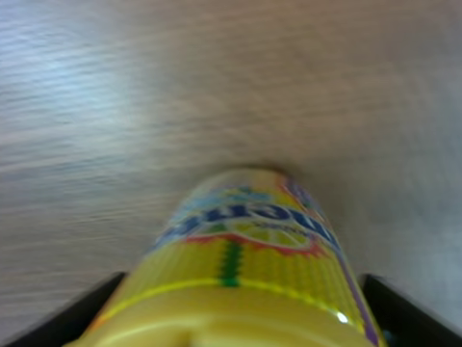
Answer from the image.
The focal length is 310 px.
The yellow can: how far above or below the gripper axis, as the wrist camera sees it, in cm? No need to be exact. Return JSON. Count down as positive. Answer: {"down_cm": -3}
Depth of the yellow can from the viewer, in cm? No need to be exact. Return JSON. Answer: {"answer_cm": 6}
